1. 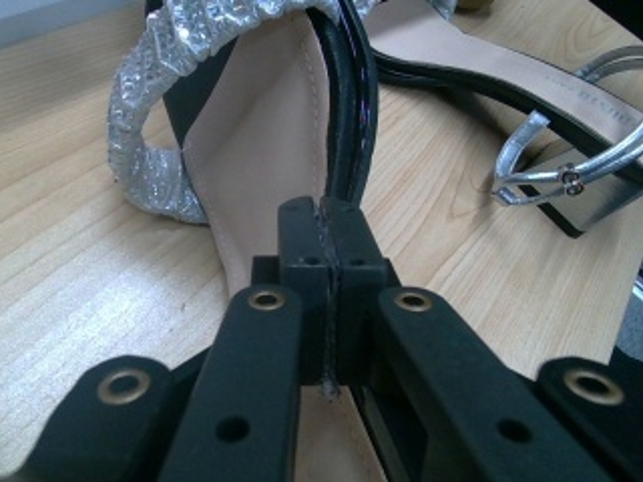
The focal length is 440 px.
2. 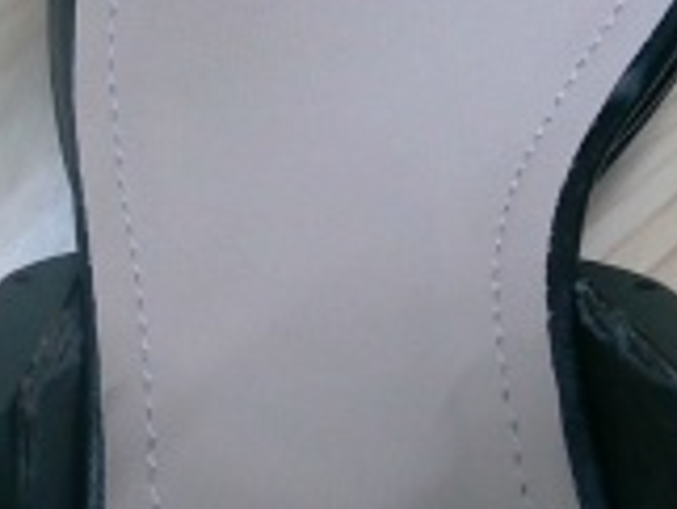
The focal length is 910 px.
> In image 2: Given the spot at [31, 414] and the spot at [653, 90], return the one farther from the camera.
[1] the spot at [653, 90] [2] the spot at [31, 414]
[1] the spot at [653, 90]
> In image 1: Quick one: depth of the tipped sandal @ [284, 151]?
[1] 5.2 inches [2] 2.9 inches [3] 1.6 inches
[1] 5.2 inches
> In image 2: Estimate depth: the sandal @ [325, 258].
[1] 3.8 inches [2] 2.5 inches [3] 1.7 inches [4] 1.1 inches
[1] 3.8 inches
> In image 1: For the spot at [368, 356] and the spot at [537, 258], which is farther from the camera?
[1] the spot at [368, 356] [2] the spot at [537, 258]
[2] the spot at [537, 258]
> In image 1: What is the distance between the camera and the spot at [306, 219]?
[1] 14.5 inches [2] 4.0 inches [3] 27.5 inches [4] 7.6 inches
[2] 4.0 inches
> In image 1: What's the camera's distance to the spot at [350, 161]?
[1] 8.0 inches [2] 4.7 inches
[2] 4.7 inches
